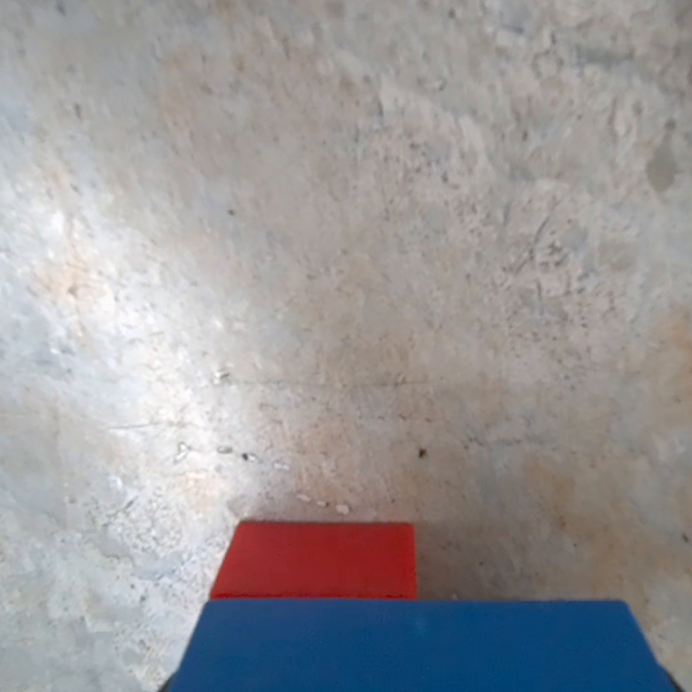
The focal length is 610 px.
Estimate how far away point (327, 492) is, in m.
0.11
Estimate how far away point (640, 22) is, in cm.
9.0
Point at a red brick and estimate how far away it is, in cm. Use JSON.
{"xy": [321, 558], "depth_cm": 10.3}
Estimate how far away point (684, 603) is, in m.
0.12
